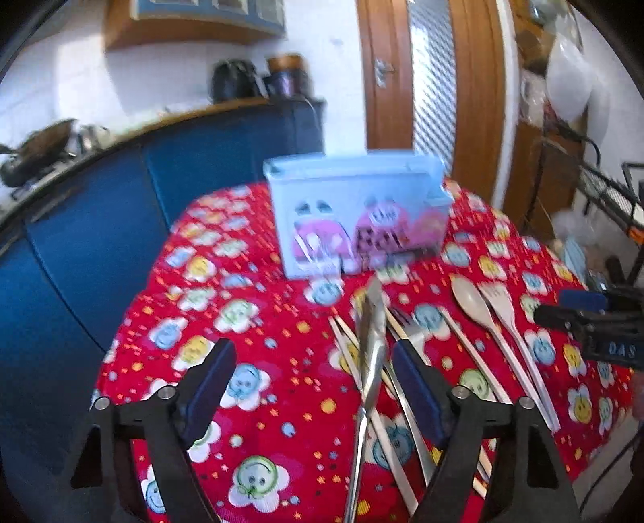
Query: Depth reading at the light blue utensil box @ (358,217)? Roughly is fine. Reply in plain English.
Result: I'd estimate 0.22 m.
Query: Distance from pixel (435,362) to pixel (489,408)? Roughly is fine. Reply in plain English.
Result: Straight line: 0.11 m.
Query: What's the camera's distance to pixel (319,320)? Roughly is fine. Reply in plain English.
Result: Close to 0.21 m.
Query: how far is it pixel (401,161) to pixel (318,284)
Roughly is fine. Reply in plain English.
Result: About 0.17 m apart.
Query: How far does pixel (393,423) lie from the point of view of this shot? Roughly is fine. Reply in plain English.
Result: About 0.13 m from the camera.
Query: If I'm looking through this camera, how far away is pixel (401,161)? Roughly is fine. Reply in plain English.
Result: It's about 0.25 m away.
Query: The light blue utensil box @ (358,217) and pixel (319,320): distance? Roughly is fine. Reply in plain English.
Result: It's about 0.10 m.
Query: Need to know the nearer one: pixel (264,216) or pixel (489,408). Reply in plain English.
Result: It looks like pixel (489,408) is nearer.
